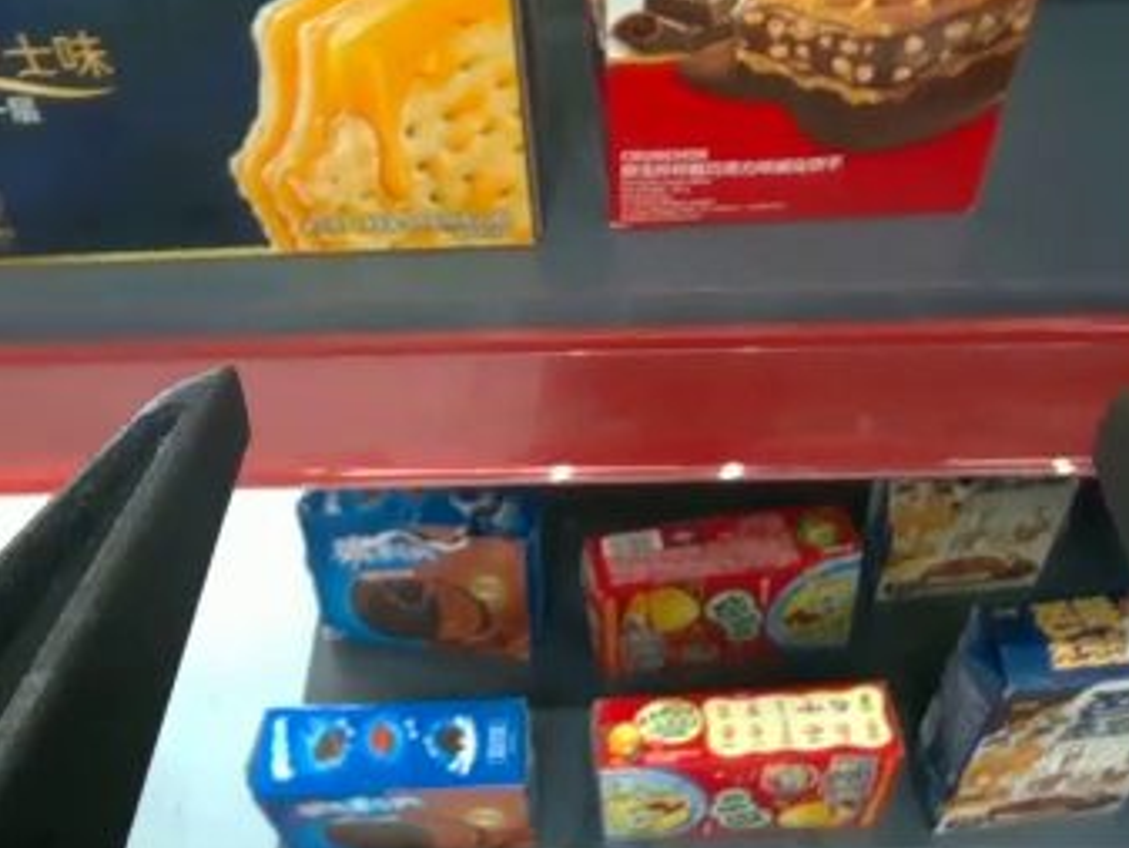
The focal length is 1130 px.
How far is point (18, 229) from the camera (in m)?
0.28
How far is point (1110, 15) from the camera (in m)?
0.35
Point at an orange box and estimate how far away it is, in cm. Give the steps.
Pixel: (728, 762)
Opposite edges: (599, 771), (903, 752)
Span in pixels = √((903 − 599)² + (771 − 752)²) = 305 px
Physical span ≈ 14.3 cm
Distance from the camera = focal length × physical span / span in pixels = 1130 × 14.3 / 305 = 53.0 cm
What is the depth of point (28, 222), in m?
0.28
